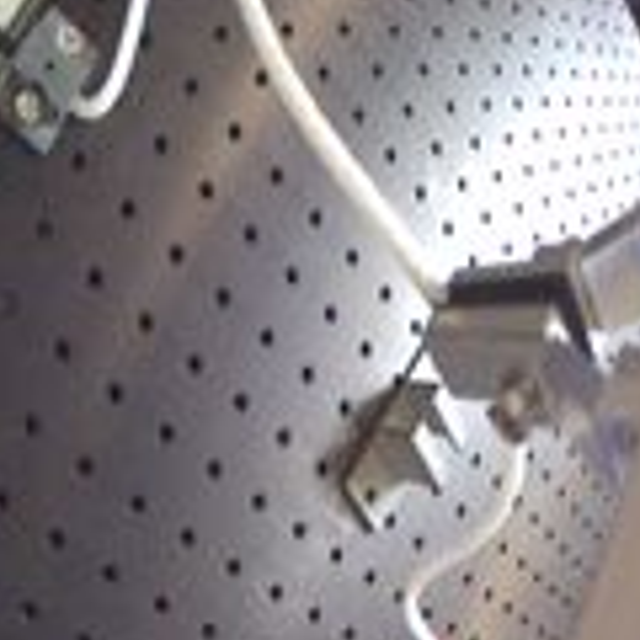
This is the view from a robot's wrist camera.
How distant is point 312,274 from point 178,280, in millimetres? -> 65 millimetres
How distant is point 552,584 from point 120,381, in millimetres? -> 329 millimetres
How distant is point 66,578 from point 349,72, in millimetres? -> 222 millimetres
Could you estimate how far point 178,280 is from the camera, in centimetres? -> 22.7 centimetres
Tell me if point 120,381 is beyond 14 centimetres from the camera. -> yes
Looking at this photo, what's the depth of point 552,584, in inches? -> 14.9 inches
